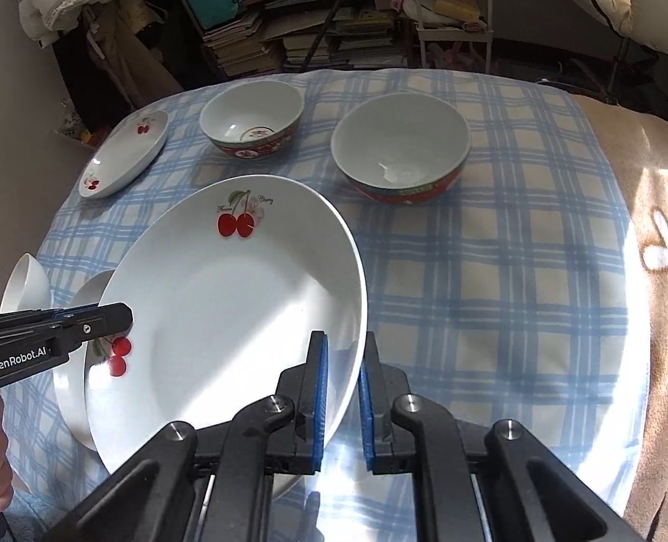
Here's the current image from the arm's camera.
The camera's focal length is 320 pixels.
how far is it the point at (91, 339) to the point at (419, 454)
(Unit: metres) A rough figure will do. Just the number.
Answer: 0.19
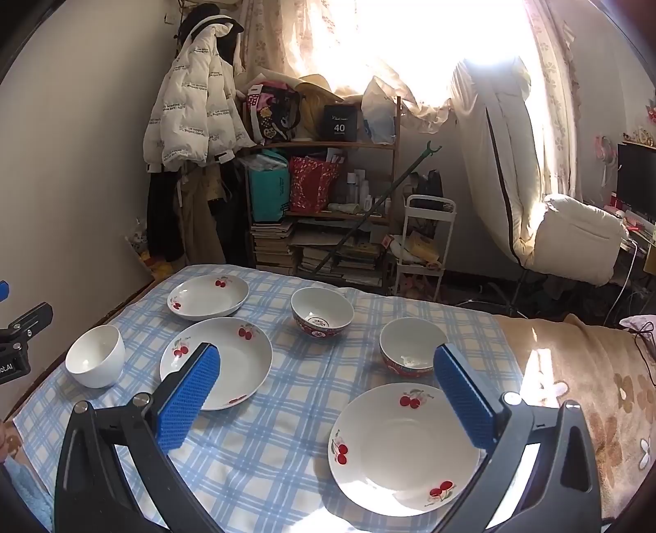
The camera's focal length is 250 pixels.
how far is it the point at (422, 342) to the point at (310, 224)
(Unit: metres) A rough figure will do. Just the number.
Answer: 0.94
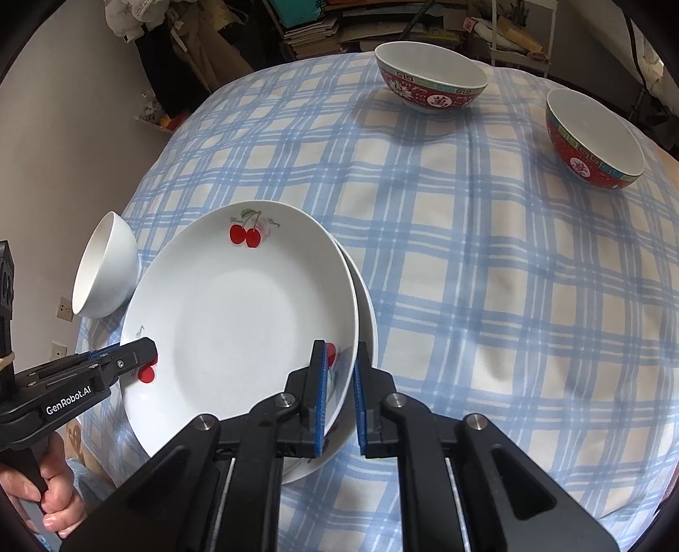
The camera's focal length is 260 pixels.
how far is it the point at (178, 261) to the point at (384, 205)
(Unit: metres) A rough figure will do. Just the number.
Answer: 0.17
